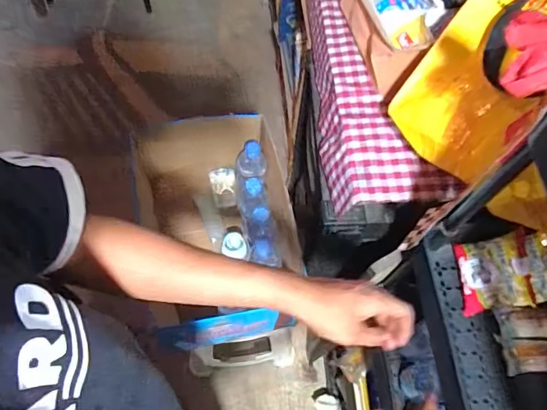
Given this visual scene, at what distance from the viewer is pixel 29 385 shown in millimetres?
260

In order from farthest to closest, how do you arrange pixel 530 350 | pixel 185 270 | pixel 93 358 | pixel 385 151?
pixel 385 151
pixel 530 350
pixel 185 270
pixel 93 358

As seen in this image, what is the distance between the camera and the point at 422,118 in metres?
0.634

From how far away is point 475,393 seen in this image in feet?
1.860

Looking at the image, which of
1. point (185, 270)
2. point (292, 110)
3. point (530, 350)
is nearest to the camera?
point (185, 270)

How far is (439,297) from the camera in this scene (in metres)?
0.624

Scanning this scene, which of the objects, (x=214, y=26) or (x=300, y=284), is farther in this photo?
(x=214, y=26)

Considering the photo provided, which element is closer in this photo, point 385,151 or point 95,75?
point 385,151

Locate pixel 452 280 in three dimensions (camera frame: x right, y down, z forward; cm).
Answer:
(25.4, 10.7, 63.5)

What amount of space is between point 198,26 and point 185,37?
73mm

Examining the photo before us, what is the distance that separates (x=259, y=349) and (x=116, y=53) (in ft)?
4.078

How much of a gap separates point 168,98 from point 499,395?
5.089 ft

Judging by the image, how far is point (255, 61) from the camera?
178.3 centimetres

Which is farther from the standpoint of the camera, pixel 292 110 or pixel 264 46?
pixel 264 46

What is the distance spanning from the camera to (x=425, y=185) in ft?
2.272

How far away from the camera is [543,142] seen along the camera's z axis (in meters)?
0.595

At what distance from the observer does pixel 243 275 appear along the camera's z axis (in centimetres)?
46.4

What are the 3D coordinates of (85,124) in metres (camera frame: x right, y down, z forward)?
(-0.754, -0.322, 1.783)

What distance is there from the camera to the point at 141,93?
70.27 inches

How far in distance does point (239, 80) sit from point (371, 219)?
1.110 meters

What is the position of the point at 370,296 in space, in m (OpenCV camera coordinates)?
(0.102, 0.096, 0.469)

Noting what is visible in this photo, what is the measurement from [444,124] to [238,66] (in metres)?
1.285

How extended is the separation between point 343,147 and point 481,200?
0.265 meters
